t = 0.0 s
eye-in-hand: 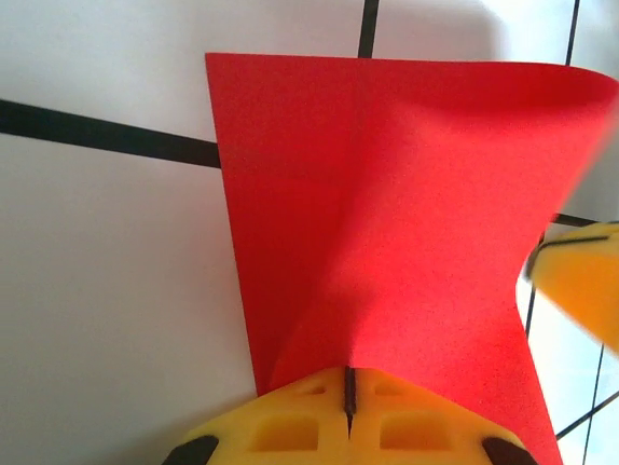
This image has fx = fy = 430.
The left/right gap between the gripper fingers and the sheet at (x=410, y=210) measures 1.4 cm right.
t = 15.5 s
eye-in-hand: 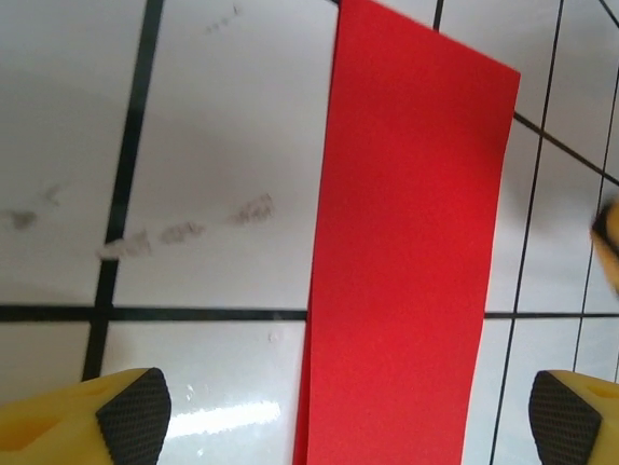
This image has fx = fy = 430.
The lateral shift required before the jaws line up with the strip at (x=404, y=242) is 2.2 cm right.
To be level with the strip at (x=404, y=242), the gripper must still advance 7.8 cm.
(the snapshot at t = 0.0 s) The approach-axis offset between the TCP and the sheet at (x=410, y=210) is 2.1 cm.
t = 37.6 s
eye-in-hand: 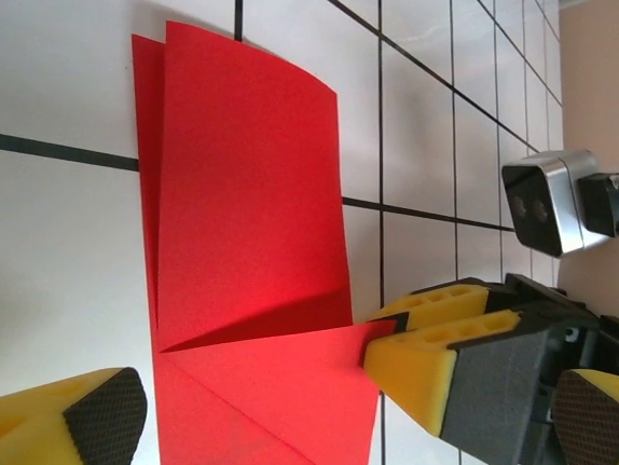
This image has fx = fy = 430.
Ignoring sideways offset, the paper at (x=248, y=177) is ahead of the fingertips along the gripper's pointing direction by 8.8 cm.
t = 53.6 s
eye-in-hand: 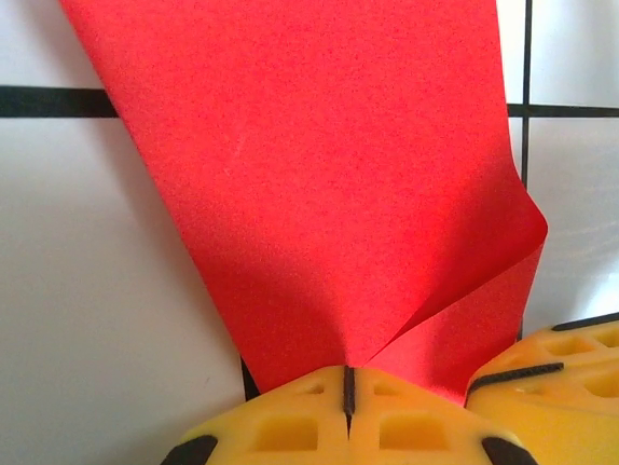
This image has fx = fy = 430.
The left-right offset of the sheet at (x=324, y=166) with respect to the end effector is 0.5 cm left.
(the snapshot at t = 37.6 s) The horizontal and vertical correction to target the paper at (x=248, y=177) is 3.8 cm left and 1.8 cm up.
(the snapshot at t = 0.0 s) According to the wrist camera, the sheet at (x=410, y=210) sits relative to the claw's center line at 3.3 cm up.
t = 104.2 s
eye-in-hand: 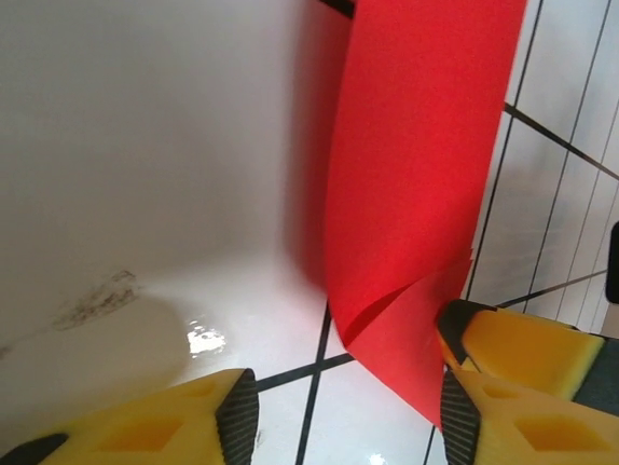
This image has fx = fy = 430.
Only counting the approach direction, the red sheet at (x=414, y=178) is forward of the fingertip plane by 6.1 cm.
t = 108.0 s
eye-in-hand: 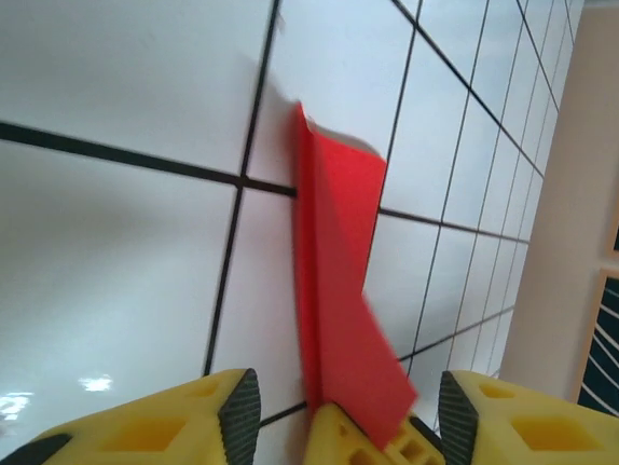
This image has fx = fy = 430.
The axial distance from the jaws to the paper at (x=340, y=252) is 8.0 cm.
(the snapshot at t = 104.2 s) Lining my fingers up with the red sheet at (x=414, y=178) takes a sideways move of 2.1 cm right.
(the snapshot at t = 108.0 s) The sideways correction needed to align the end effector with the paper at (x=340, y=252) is 0.3 cm left.
